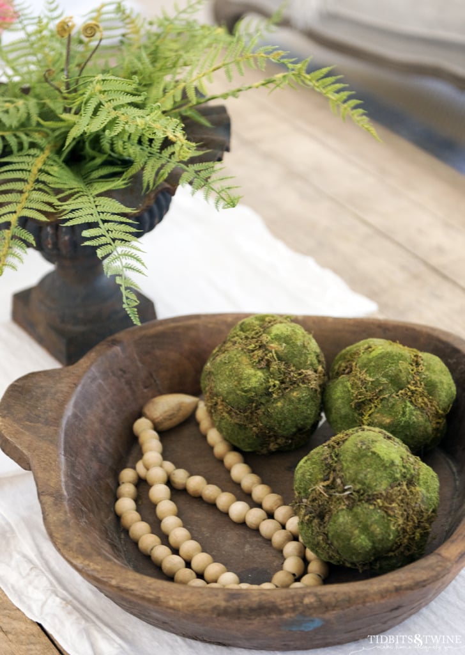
**How long is the dark metal pedestal base at (71, 323) in reality? Use a full sentence.**
Measured end to end, the dark metal pedestal base at (71, 323) is approximately 5.0in.

**Judging by the image, how wide do you think the wooden bead at (169, 409) is? Use a full sentence.**
The wooden bead at (169, 409) measures 1.1in across.

**width of the mossy sphere at (365, 500)? Use a full sentence.**
The real-world width of the mossy sphere at (365, 500) is close to 3.9in.

**How long is the wooden bead at (169, 409) in reality? Use a full sentence.**
The length of the wooden bead at (169, 409) is about 1.7in.

**Need the farther of the dark metal pedestal base at (71, 323) and the mossy sphere at (365, 500) from the camera. Use a full sentence.**
Out of the dark metal pedestal base at (71, 323) and the mossy sphere at (365, 500), the one further from the camera is the dark metal pedestal base.

